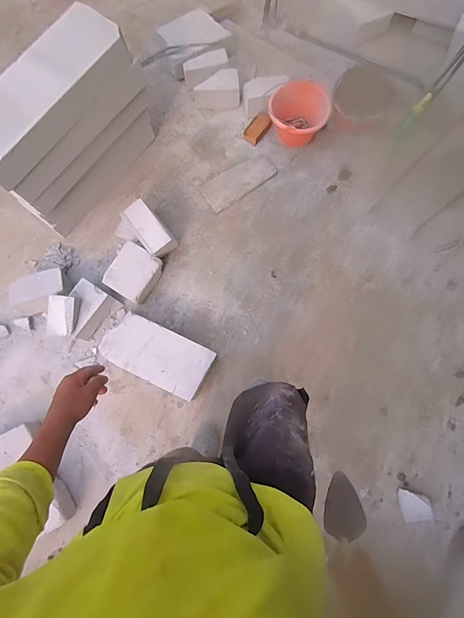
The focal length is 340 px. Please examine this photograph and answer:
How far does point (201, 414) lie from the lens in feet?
4.370

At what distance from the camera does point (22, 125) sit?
1051 mm

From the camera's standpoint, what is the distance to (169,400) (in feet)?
4.396

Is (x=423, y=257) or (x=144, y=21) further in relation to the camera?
(x=144, y=21)

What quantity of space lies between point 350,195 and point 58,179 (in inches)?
46.40

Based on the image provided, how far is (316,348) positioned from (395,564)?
0.820 m

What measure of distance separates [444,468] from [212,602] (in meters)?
1.420

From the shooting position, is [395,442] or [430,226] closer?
[395,442]

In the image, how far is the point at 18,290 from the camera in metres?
1.314

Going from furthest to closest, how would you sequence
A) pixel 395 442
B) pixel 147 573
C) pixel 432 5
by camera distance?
pixel 432 5 → pixel 395 442 → pixel 147 573

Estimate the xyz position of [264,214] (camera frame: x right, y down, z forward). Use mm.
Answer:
(143, -420, 1501)

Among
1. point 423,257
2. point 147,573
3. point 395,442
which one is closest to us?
point 147,573

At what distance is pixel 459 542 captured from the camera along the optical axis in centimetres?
119.7

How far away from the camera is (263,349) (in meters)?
1.381

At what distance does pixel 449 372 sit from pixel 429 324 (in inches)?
8.14

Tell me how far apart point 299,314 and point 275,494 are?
94.0cm

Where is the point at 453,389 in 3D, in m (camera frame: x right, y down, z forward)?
(0.884, 0.321, 1.352)

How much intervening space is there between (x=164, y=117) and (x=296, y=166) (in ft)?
2.232

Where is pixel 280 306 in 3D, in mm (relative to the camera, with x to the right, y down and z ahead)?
(201, -10, 1408)

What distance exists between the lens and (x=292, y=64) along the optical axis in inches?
68.05

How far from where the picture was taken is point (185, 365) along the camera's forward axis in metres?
1.251

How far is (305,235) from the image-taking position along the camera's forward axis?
58.03 inches

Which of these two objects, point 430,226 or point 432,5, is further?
point 432,5
